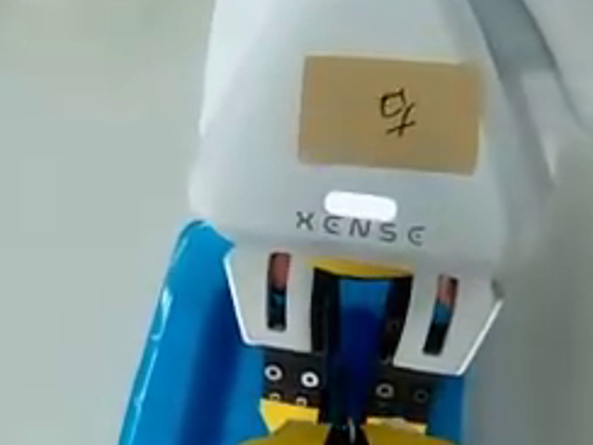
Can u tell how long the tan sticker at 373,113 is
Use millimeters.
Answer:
Estimated 25 mm.
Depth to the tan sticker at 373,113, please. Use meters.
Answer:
I'd say 0.07 m.
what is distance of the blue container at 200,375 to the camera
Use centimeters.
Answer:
Somewhere near 22 cm.
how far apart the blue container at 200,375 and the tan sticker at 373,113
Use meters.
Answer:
They're about 0.19 m apart.
